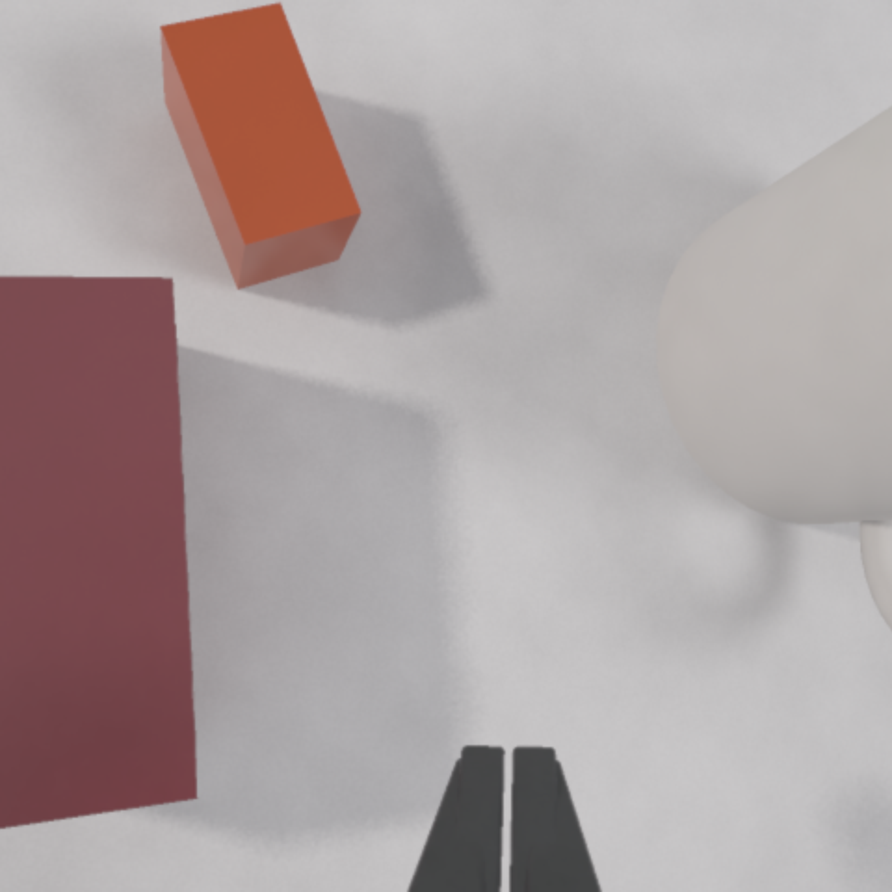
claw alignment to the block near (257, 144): Left: 5.0 centimeters and up: 7.4 centimeters.
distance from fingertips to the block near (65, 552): 8.1 centimeters.
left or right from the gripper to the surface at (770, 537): Right.
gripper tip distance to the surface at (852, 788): 16.7 centimeters.
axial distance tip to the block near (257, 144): 9.9 centimeters.
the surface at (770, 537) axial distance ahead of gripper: 13.3 centimeters.
